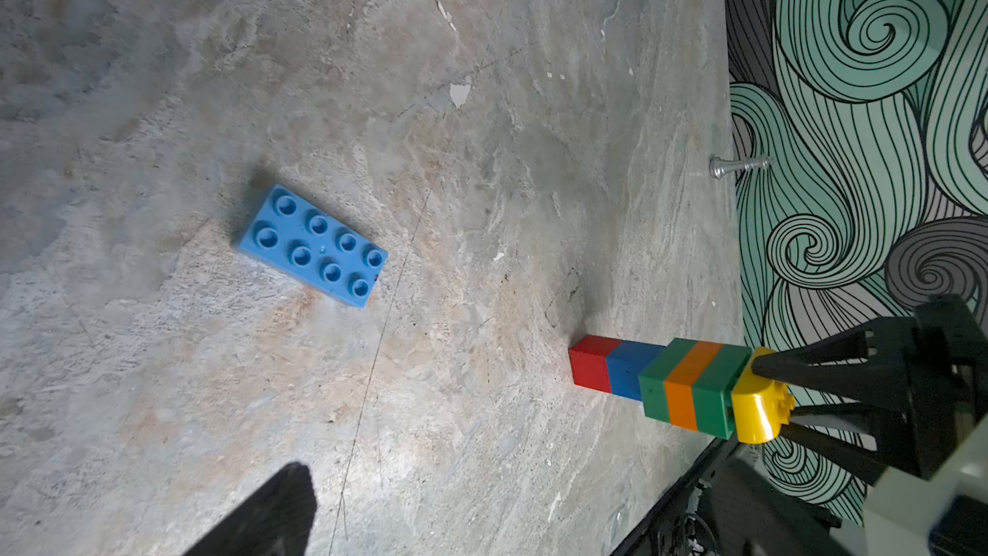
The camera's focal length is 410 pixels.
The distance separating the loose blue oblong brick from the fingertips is 15 cm.
